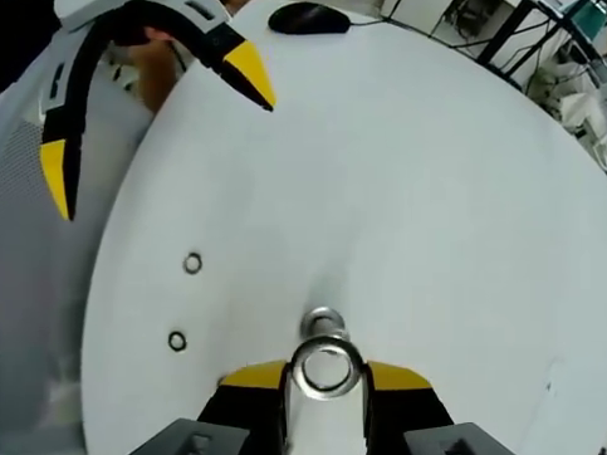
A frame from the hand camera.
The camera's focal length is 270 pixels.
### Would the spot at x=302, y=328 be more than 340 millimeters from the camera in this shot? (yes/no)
No.

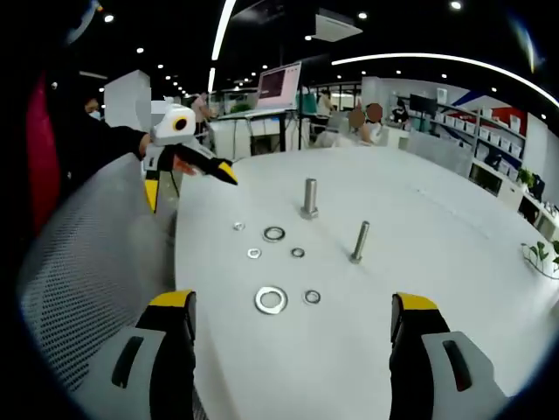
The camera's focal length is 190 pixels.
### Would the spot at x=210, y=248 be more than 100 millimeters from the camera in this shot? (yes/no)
Yes.

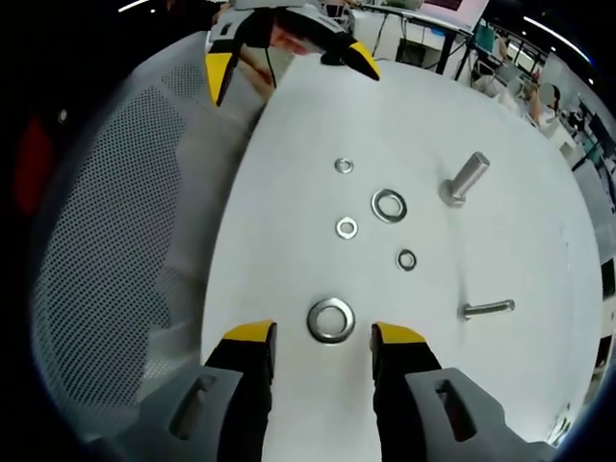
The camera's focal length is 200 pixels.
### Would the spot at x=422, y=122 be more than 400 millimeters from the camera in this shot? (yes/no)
No.

